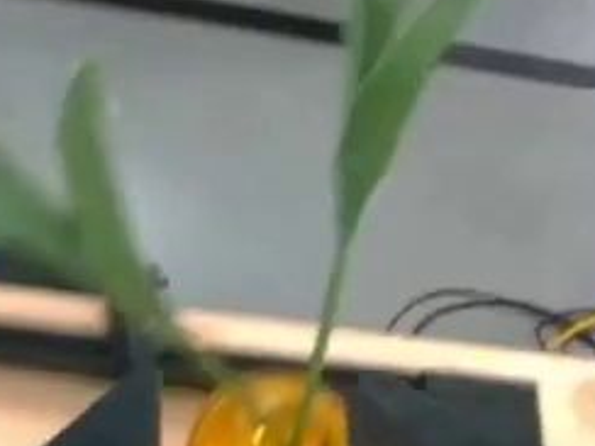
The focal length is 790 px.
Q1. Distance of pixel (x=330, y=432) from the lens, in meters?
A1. 0.33m

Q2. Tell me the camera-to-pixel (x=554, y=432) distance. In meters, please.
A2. 0.42m

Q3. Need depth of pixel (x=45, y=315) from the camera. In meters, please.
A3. 0.38m

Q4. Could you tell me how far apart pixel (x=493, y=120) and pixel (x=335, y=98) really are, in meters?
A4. 0.34m

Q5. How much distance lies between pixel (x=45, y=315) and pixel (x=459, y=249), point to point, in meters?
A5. 1.23m

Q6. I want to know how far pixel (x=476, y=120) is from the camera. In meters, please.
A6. 1.71m

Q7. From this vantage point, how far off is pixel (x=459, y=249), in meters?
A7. 1.54m

